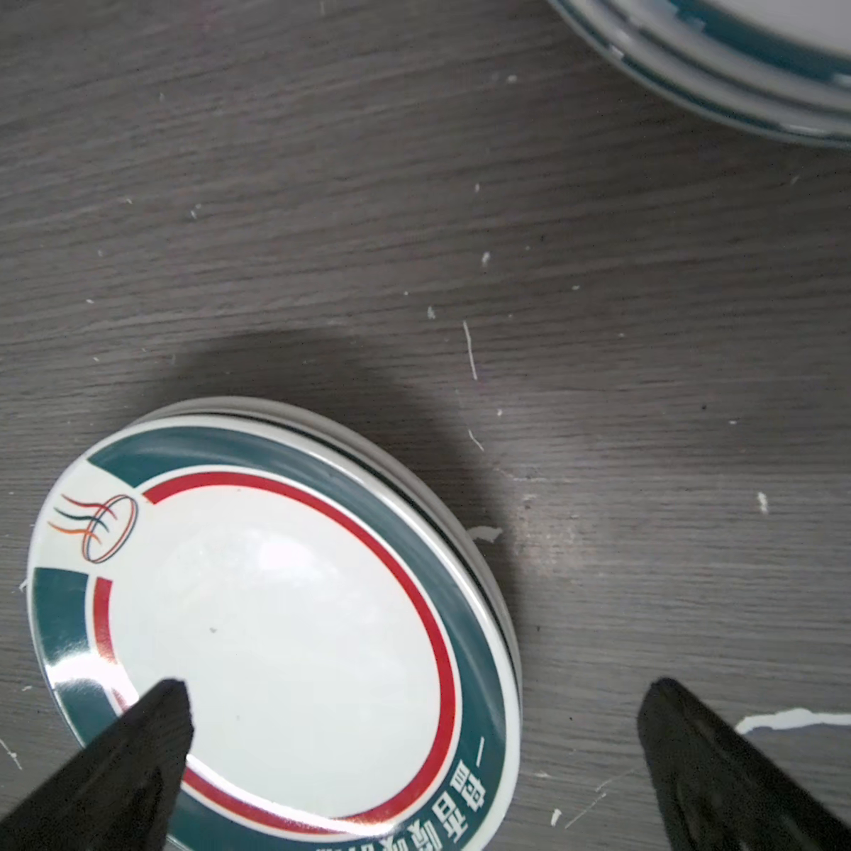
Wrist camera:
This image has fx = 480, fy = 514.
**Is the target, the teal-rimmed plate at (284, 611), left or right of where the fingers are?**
Left

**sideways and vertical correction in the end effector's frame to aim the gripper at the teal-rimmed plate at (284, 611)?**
Left 4.7 cm and down 3.2 cm

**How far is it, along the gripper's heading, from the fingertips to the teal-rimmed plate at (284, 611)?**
~5.2 cm

